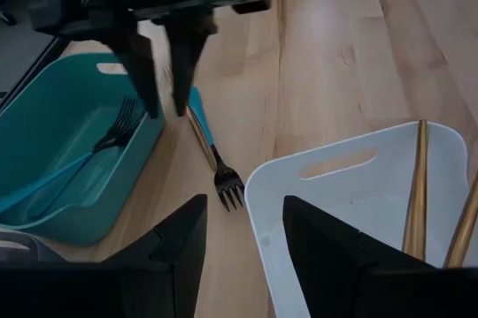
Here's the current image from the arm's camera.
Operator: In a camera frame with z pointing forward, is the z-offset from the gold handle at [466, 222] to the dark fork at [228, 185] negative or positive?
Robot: Positive
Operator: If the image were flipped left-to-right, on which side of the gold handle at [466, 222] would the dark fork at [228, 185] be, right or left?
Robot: Right
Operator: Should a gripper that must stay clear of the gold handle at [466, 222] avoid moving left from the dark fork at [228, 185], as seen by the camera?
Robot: No
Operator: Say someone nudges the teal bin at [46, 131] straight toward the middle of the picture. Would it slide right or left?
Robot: Right
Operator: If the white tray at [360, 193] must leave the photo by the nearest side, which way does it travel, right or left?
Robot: Right
